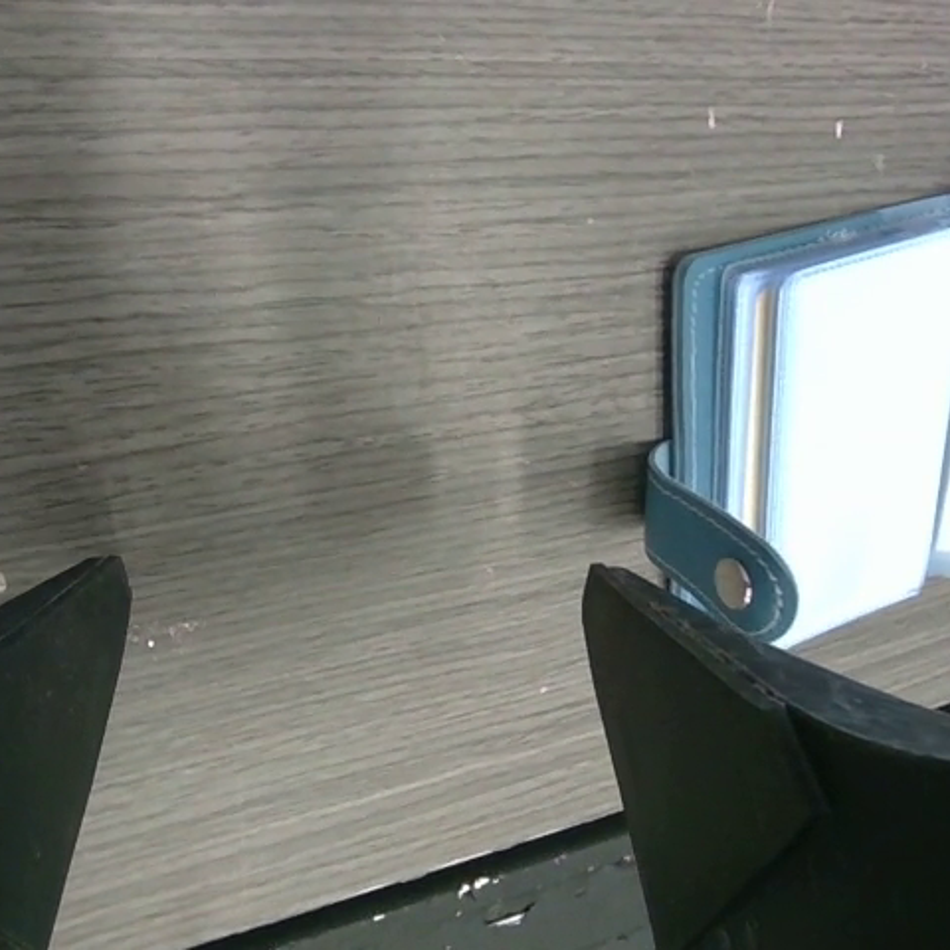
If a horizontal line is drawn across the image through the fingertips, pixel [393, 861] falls below it.
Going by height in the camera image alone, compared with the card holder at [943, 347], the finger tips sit lower.
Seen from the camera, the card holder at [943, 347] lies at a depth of 19.7cm.
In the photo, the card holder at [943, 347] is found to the right of the gripper.
